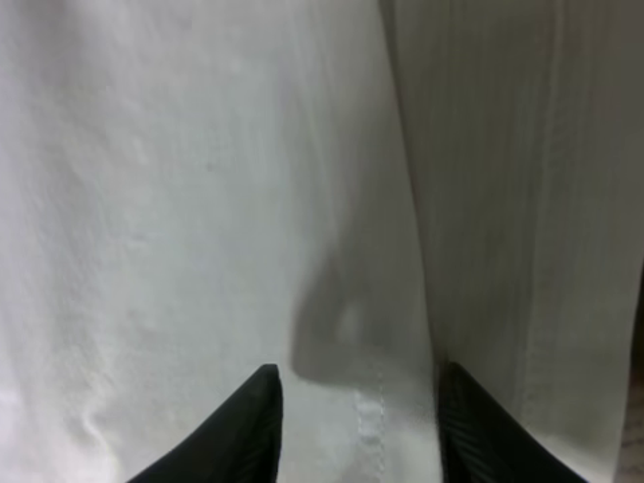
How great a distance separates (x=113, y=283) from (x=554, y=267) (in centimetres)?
11.0

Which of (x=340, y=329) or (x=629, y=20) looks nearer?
(x=629, y=20)

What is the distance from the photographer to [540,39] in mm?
72

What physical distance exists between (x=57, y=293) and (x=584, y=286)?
13.8 centimetres

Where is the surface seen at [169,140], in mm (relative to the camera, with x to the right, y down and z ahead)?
(-35, -24, 105)

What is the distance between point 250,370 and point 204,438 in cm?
4.9

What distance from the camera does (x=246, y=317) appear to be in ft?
0.358

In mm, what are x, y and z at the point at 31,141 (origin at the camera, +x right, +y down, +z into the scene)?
(-77, -27, 122)

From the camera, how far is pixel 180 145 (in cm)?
10.4

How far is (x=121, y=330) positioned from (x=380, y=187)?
86 mm

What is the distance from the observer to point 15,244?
0.134 metres

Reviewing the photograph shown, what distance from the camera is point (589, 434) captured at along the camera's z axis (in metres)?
0.085

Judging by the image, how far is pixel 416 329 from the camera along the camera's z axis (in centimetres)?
9.3

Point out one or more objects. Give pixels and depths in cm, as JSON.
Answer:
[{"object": "hem", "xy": [370, 416], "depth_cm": 10.3}]

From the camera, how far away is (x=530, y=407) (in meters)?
0.088

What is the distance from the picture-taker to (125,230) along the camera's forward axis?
0.117m

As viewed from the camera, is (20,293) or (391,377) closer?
(391,377)

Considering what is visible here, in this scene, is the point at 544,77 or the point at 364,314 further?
the point at 364,314
